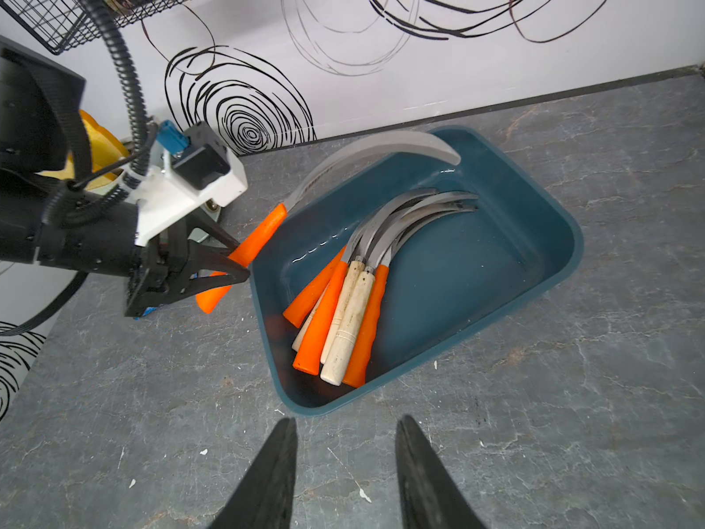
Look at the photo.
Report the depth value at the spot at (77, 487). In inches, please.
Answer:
approximately 16.6 inches
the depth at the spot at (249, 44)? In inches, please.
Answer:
approximately 19.4 inches
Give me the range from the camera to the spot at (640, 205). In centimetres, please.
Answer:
approximately 35.3 centimetres
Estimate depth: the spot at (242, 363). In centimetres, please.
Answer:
approximately 42.9 centimetres
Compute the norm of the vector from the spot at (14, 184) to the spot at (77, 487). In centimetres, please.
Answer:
approximately 47.0 centimetres
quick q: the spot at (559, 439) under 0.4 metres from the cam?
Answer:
yes
